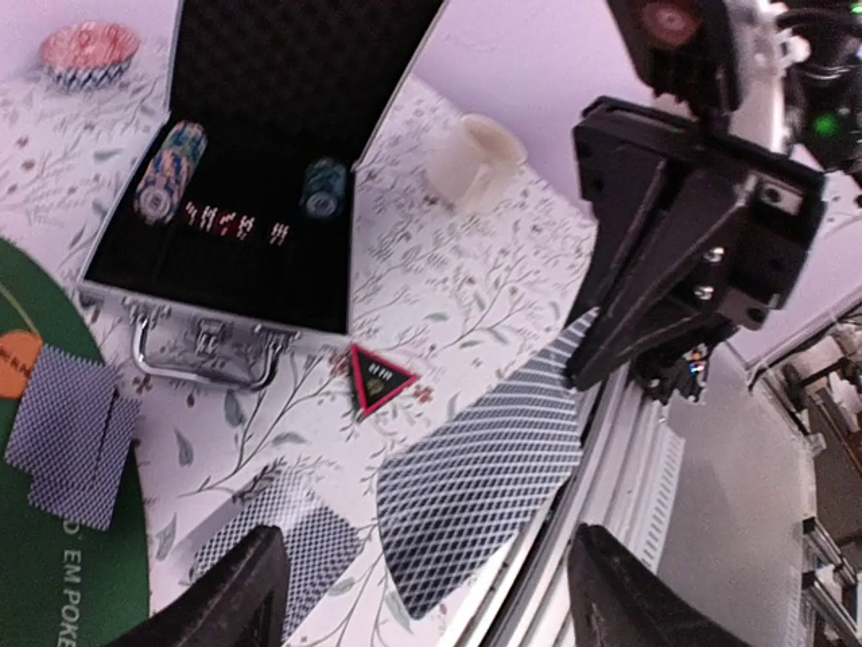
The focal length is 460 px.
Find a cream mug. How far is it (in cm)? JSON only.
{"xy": [477, 161], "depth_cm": 48.7}
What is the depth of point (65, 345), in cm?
24.6
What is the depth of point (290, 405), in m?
0.31
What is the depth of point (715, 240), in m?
0.12
